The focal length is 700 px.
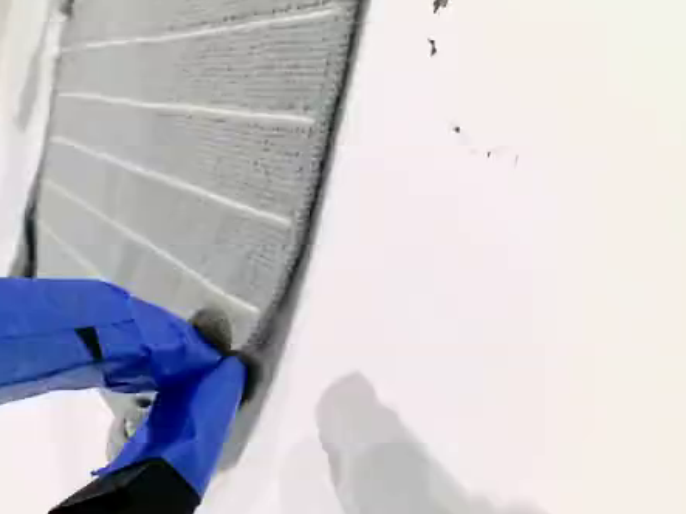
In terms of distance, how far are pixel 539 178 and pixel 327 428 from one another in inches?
2.88

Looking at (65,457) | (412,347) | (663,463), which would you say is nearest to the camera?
(663,463)

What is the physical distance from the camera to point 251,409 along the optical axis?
0.609ft

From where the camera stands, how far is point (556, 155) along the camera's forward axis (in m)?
0.122

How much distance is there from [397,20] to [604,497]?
0.108 meters

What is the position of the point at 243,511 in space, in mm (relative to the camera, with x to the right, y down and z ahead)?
(-26, 67, 181)

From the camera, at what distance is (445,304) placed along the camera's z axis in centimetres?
13.6

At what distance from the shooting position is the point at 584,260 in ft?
0.375

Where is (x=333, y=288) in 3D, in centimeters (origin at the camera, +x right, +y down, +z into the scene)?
(-0.2, 0.7, 16.4)

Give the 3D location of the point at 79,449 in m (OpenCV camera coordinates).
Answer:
(-0.121, 0.089, 0.311)

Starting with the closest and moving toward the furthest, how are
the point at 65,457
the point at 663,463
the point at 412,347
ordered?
the point at 663,463 < the point at 412,347 < the point at 65,457

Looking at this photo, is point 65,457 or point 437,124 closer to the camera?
point 437,124

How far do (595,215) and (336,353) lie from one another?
0.222ft

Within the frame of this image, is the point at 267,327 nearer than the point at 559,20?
No

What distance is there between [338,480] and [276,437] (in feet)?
0.087

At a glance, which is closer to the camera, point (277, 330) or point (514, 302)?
point (514, 302)

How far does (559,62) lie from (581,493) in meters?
0.071

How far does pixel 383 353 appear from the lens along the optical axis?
0.147 m

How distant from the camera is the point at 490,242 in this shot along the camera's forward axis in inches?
5.09

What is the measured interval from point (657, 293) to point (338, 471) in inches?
3.13

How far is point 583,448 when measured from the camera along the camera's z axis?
0.361 feet

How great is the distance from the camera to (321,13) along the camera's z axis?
18.5cm

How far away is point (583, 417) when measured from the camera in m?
0.111
